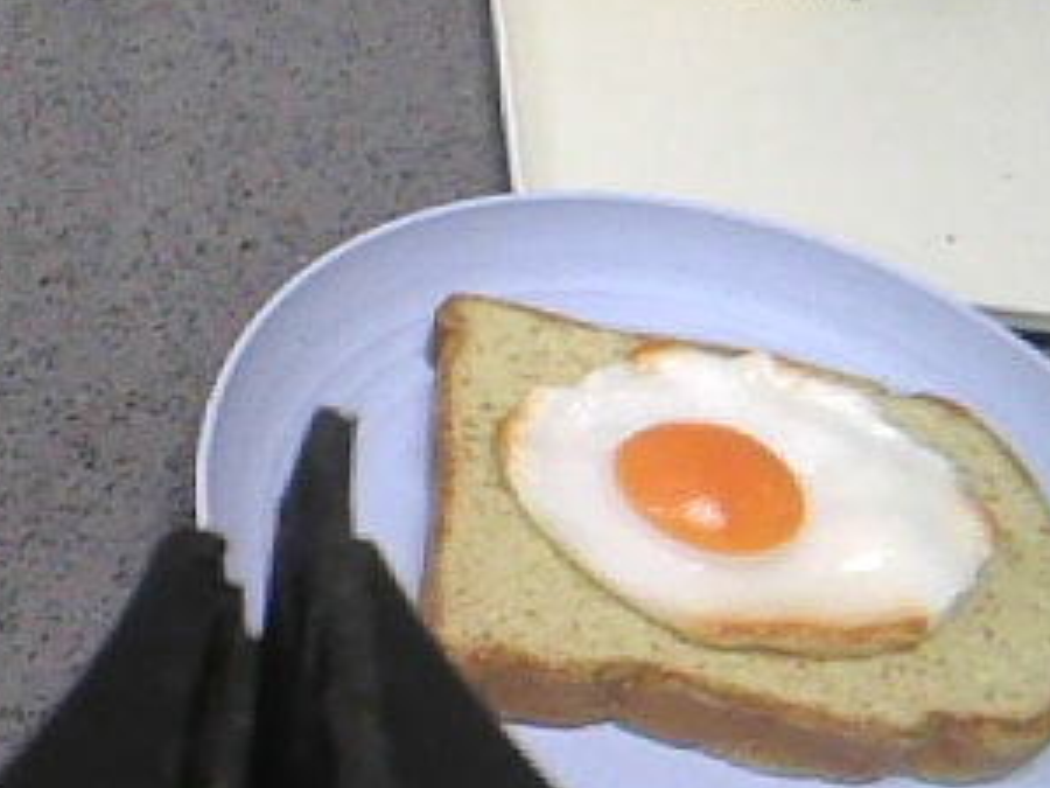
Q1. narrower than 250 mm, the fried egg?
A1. Yes.

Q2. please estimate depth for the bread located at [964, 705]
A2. About 351 mm.

